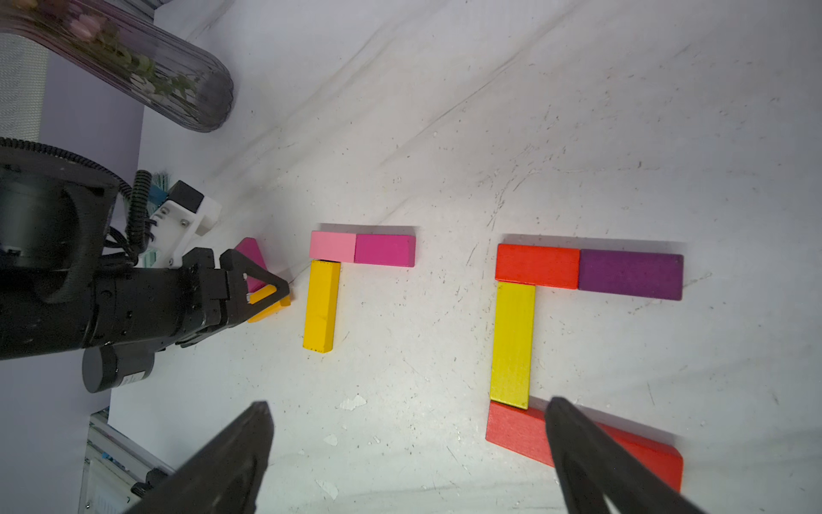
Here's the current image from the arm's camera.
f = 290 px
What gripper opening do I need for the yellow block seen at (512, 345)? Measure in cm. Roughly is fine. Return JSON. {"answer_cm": 3}
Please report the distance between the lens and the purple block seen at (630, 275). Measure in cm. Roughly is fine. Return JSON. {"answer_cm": 20}
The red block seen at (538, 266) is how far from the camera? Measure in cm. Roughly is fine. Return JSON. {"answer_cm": 23}
